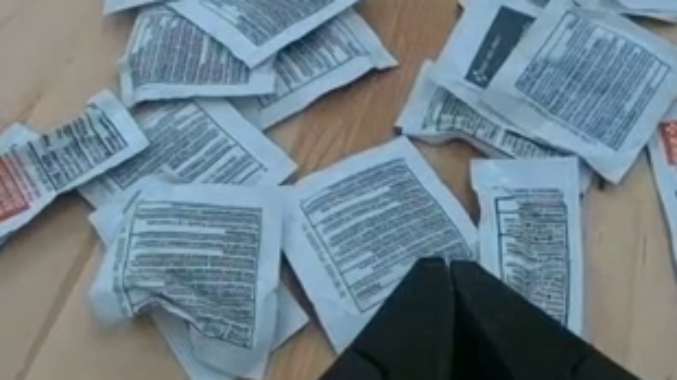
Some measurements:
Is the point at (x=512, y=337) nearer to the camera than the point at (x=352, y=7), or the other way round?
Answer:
The point at (x=512, y=337)
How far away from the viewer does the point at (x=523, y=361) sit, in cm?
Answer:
7 cm
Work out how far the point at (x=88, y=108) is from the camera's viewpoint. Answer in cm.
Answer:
22 cm
